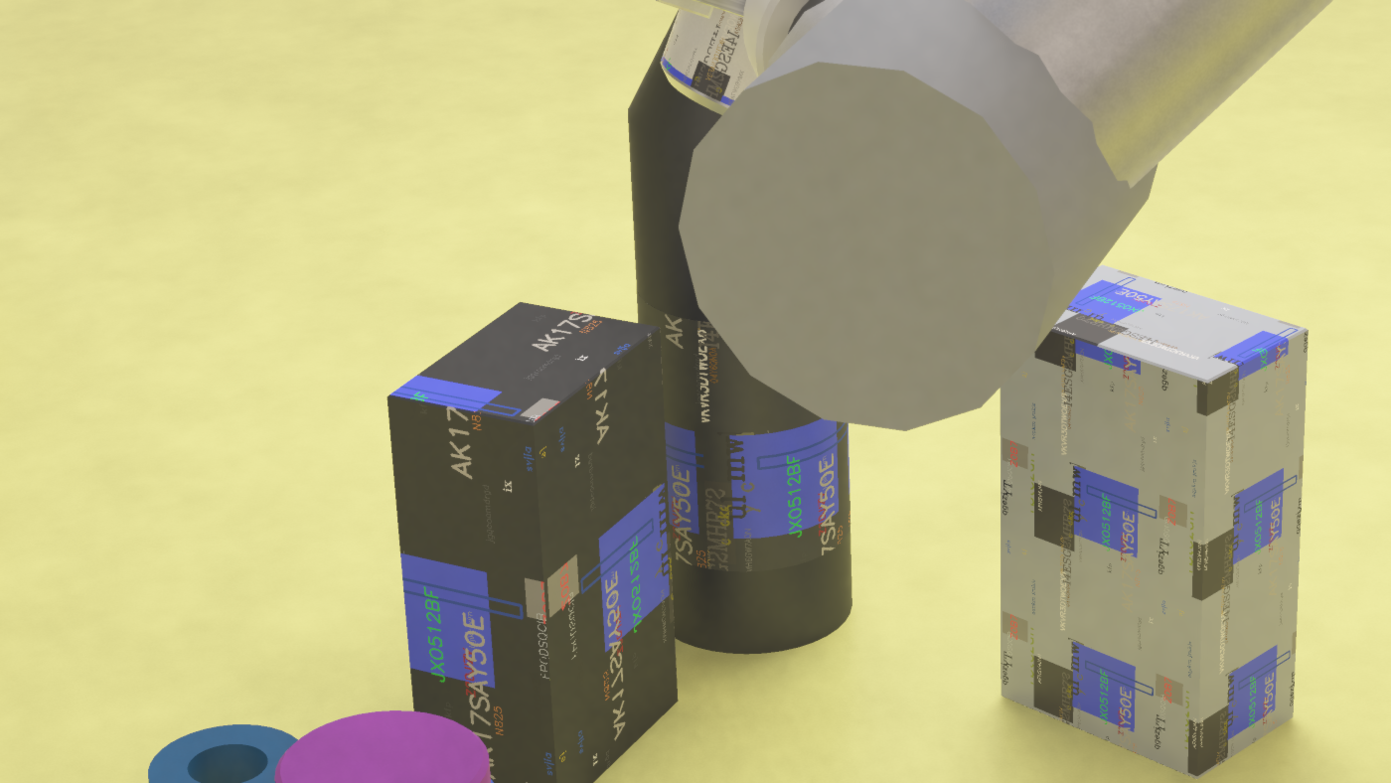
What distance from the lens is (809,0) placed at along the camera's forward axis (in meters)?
1.065

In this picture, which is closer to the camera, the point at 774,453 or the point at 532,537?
the point at 532,537

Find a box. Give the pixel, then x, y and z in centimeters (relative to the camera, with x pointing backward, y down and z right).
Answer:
[1155,521], at (-131.8, 5.0, 17.8)

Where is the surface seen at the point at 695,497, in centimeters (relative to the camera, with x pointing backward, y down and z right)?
(-143.1, 4.5, 0.0)

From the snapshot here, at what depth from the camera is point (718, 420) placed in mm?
1411

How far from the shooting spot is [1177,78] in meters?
0.921

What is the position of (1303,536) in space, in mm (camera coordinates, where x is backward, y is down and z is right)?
(-1535, 65, 275)

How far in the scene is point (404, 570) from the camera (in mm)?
1330

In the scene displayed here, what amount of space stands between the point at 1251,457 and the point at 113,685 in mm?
495

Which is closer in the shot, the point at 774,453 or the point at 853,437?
the point at 774,453

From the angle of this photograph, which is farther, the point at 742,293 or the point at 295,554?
the point at 295,554

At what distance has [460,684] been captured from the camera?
134.0 cm

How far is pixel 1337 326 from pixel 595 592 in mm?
560

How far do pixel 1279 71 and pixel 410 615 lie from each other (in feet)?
3.079

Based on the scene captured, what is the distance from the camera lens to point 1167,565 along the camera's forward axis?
1.321 m

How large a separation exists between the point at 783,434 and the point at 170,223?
24.89 inches

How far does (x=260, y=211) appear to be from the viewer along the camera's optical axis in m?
1.950

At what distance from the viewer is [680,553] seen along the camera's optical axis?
1.449 metres
